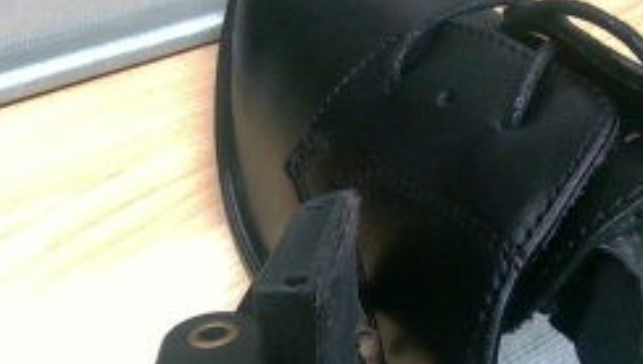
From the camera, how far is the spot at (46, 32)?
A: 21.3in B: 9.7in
B
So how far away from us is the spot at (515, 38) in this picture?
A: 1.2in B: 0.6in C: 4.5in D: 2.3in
C
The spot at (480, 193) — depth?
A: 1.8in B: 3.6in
B
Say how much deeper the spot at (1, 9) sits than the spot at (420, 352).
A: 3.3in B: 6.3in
B
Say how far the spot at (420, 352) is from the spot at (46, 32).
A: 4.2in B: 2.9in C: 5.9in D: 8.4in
D
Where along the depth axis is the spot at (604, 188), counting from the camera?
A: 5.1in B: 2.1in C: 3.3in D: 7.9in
C
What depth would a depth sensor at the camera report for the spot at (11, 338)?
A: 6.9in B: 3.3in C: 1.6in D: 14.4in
A
